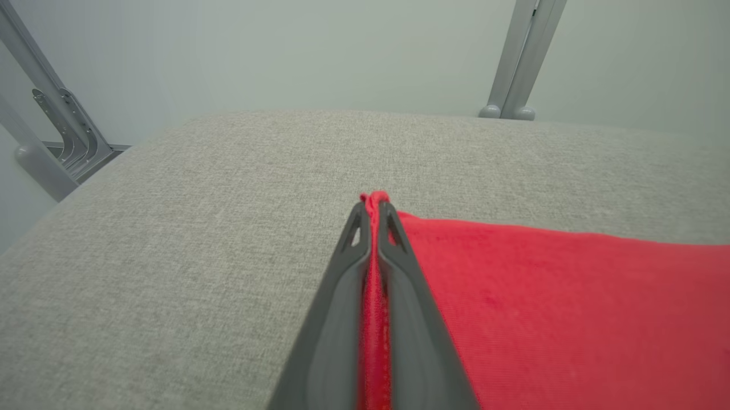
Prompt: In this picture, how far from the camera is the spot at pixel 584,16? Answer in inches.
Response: Estimated at 16.3 inches.

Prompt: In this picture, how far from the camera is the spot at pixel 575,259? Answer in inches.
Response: Estimated at 5.0 inches.

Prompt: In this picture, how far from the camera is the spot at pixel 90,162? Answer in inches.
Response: Estimated at 27.3 inches.

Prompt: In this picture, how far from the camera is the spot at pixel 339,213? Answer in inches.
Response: Estimated at 6.2 inches.

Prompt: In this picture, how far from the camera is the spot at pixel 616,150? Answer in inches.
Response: Estimated at 8.0 inches.

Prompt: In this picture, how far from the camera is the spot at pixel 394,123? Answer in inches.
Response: Estimated at 9.5 inches.

